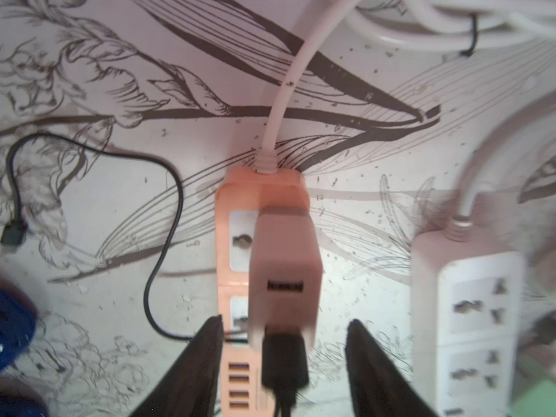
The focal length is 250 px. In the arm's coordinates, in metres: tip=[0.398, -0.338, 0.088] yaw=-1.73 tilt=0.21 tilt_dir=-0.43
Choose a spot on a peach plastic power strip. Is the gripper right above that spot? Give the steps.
Peach plastic power strip: at (249, 190)
Where the gripper would land: (286, 332)
Error right in the picture ≈ -0.016 m
Error up in the picture ≈ 0.042 m
Picture right, in the arm's axes = (cos(yaw), sin(yaw)) = (cos(-1.73), sin(-1.73)) = (-0.159, -0.987)
Picture up, in the arm's axes = (-sin(yaw), cos(yaw)) = (0.987, -0.159)
Move = error right * picture right + error up * picture up = -0.016 * (-0.159, -0.987) + 0.042 * (0.987, -0.159) = (0.044, 0.009) m
Target = tip + move = (0.398, -0.338) + (0.044, 0.009) = (0.442, -0.329) m
Distance to move = sqrt(0.044^2 + 0.009^2) = 0.045 m
Lined up (within 0.02 m)? 0.045 >= 0.02, so no
